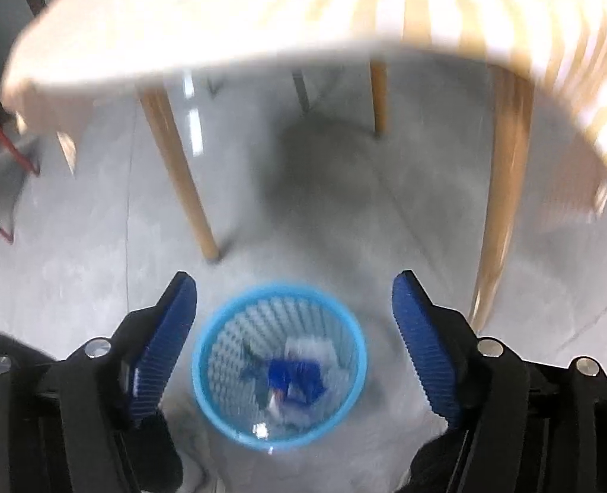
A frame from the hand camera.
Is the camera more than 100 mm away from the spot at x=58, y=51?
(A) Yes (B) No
A
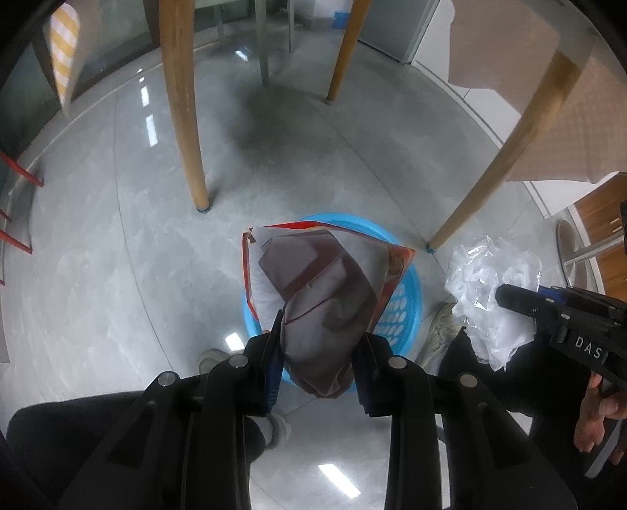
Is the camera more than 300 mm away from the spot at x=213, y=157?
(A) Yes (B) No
A
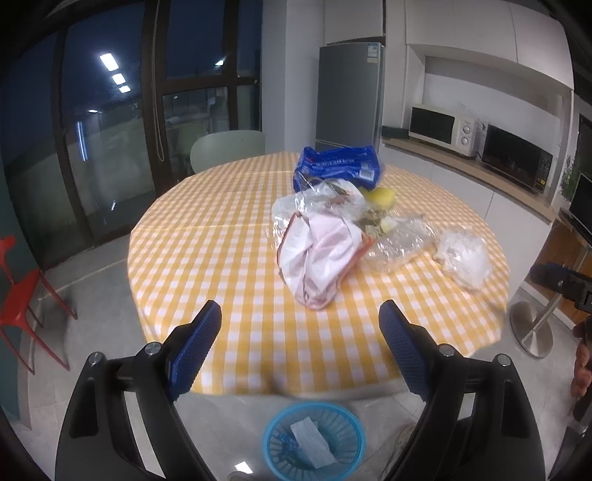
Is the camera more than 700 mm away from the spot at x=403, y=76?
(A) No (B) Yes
B
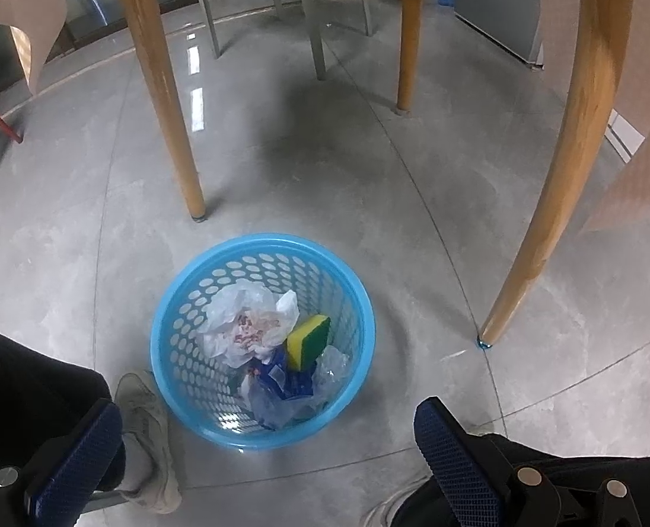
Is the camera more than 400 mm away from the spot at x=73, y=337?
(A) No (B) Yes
B
